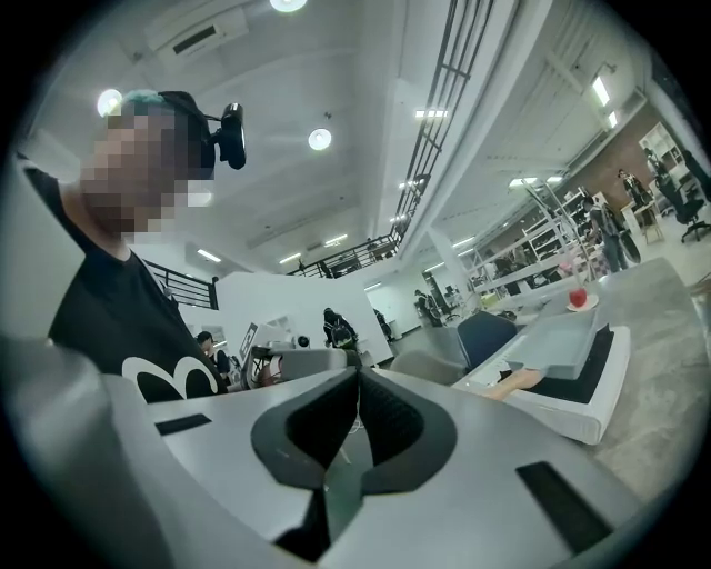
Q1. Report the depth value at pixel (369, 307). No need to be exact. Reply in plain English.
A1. Pixel (369, 307) lies at roughly 3.85 m from the camera.

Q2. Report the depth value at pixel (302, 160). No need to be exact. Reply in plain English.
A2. Pixel (302, 160) lies at roughly 3.99 m from the camera.

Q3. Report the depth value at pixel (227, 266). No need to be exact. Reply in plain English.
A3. Pixel (227, 266) lies at roughly 5.89 m from the camera.

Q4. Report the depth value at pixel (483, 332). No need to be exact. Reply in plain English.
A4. Pixel (483, 332) lies at roughly 0.82 m from the camera.

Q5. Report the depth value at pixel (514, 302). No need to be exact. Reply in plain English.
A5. Pixel (514, 302) lies at roughly 2.32 m from the camera.

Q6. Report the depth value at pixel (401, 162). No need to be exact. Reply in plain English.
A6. Pixel (401, 162) lies at roughly 4.26 m from the camera.

